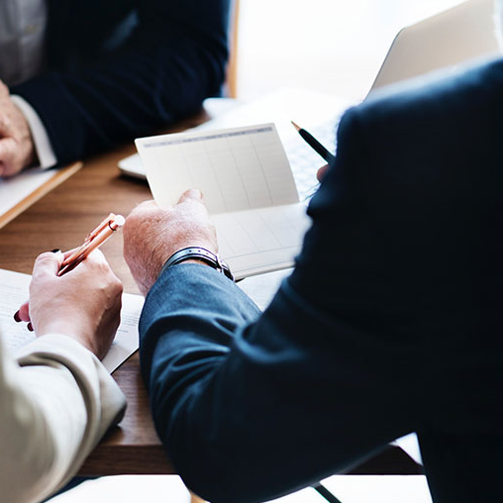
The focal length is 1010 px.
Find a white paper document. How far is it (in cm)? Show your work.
Pixel: (234, 190)
Endpoints: (164, 135), (299, 248)
Size in pixels = √((299 − 164)² + (248 − 135)²) = 176 px
True size ≈ 18.6 cm
Distance = focal length × true size / size in pixels = 1010 × 18.6 / 176 = 106.7 cm
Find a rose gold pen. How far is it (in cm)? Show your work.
Pixel: (86, 248)
Endpoints: (16, 321), (119, 215)
Size in pixels = √((119 − 16)² + (321 − 215)²) = 148 px
True size ≈ 13.9 cm
Distance = focal length × true size / size in pixels = 1010 × 13.9 / 148 = 94.9 cm
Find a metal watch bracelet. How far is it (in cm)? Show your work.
Pixel: (198, 256)
Endpoints: (170, 255), (227, 264)
Size in pixels = √((227 − 170)² + (264 − 255)²) = 58 px
True size ≈ 5.1 cm
Distance = focal length × true size / size in pixels = 1010 × 5.1 / 58 = 88.8 cm
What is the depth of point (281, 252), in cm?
99.4
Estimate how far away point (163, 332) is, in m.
0.839
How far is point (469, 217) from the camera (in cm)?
67.5
